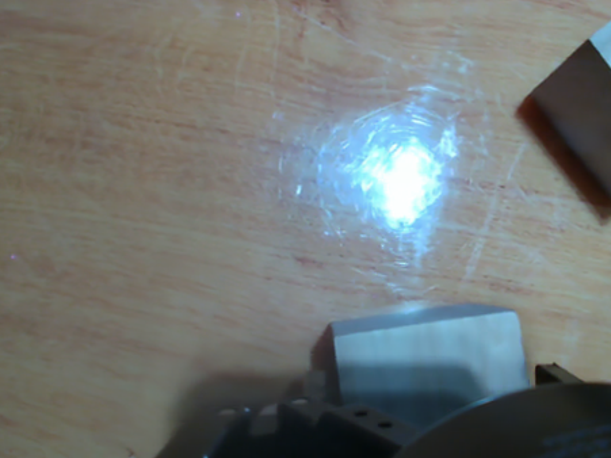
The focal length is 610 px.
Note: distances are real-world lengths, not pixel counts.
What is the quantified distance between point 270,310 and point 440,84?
0.385 feet

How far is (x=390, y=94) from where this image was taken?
25.4 cm

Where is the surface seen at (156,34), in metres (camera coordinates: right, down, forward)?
(-0.061, -0.080, 0.257)

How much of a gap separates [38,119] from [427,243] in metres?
0.166

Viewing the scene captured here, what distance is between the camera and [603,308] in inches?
9.73

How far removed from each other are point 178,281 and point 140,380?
4.2cm

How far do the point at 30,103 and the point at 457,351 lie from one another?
195mm

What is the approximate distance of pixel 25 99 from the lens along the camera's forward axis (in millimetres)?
255

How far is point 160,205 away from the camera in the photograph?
0.251m

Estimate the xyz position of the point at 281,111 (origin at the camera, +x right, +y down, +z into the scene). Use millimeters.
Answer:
(-10, -48, 254)

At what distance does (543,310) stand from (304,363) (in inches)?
3.94

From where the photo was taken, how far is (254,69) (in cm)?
25.6

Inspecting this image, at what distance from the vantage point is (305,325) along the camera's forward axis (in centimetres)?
24.7

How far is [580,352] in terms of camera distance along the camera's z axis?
246mm

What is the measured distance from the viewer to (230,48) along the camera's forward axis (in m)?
0.256

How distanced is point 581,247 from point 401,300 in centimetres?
7.8

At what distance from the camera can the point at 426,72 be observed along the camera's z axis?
0.836 ft

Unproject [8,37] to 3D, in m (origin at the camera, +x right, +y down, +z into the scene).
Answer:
(-0.121, -0.078, 0.257)
